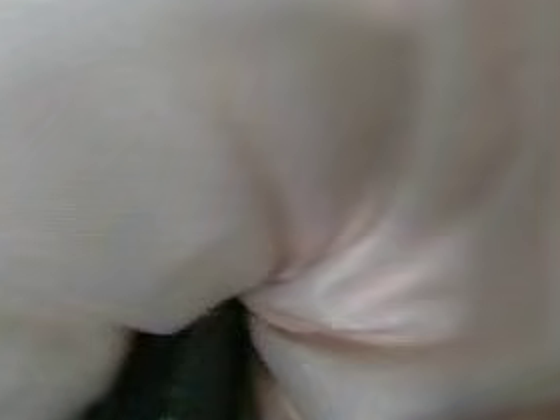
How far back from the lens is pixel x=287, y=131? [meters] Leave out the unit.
0.069

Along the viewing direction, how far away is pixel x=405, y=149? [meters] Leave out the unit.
0.072

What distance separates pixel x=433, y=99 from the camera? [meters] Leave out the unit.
0.069

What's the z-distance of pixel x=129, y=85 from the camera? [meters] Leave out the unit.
0.064

